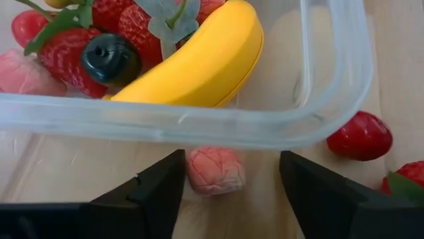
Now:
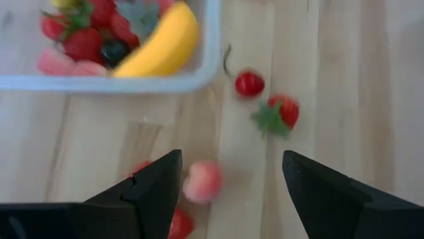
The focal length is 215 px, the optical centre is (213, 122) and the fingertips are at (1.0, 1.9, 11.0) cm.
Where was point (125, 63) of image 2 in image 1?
[130, 84]
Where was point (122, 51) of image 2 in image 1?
[124, 64]
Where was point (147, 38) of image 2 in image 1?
[177, 50]
